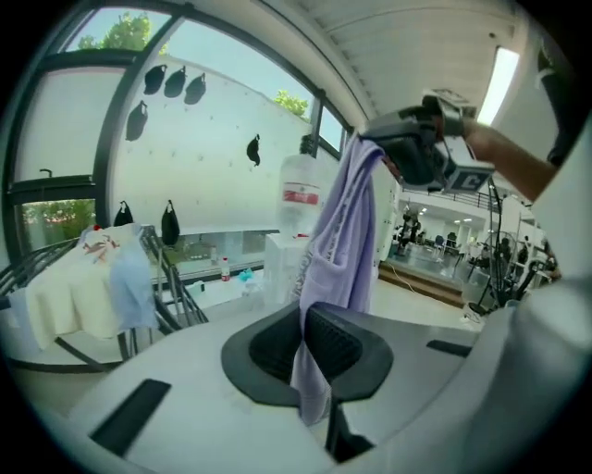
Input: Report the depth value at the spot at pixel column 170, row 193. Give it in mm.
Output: 703
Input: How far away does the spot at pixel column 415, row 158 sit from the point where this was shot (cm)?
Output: 13.3
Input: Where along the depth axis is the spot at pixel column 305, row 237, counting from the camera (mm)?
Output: 775
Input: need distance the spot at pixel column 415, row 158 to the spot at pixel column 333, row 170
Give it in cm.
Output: 194.5
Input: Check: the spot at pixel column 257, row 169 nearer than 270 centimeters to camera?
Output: Yep
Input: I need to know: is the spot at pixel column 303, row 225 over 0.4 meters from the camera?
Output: Yep
